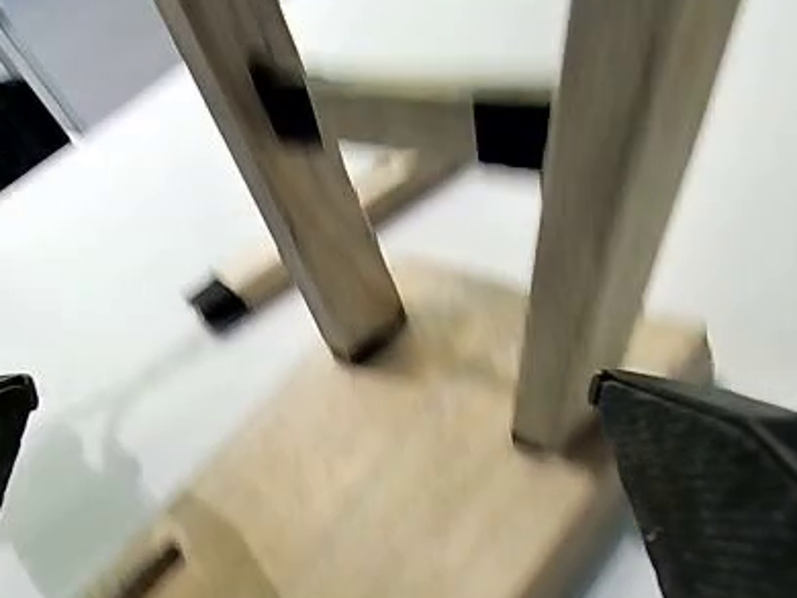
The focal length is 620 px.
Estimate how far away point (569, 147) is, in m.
0.119
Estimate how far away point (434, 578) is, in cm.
18.5
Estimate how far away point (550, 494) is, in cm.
18.6
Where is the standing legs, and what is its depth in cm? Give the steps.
Location: (262, 129)
Opposite edges: (202, 97), (295, 50)
Size in the image = sqrt((295 - 202)^2 + (97 - 50)^2) = 104 px
Actual size ≈ 3.1 cm
Distance from the camera = focal length * actual size / size in the image = 620 * 3.1 / 104 = 18.5 cm
